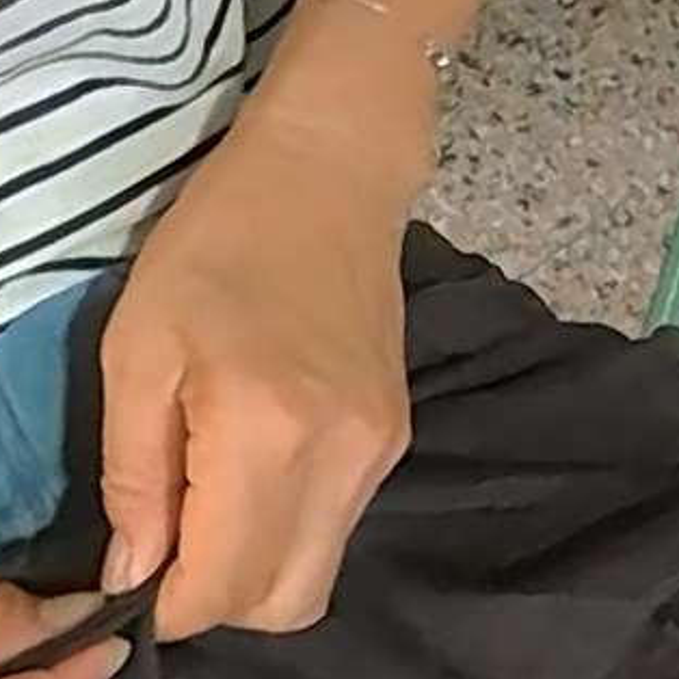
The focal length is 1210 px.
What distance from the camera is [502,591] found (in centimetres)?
33.5

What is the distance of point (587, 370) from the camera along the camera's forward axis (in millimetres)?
387

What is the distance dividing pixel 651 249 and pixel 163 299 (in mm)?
607

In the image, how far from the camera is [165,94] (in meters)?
0.332

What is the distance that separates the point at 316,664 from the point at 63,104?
168 mm

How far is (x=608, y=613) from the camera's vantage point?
0.321 meters

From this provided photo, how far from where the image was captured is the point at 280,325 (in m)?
0.276

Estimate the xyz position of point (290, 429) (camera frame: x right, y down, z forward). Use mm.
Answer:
(-10, 19, 268)

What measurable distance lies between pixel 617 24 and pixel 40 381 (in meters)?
0.662

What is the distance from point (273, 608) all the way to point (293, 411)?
2.26 inches

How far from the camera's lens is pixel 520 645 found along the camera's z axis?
1.083ft

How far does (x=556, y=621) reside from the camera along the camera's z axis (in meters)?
0.326

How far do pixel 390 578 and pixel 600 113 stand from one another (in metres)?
0.594

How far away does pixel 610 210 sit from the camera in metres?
0.840

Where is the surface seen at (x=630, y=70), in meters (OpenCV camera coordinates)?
(0.217, -0.201, 0.877)

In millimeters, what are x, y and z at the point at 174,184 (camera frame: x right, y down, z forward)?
(-44, -42, 328)

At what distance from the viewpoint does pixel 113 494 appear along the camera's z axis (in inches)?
11.91
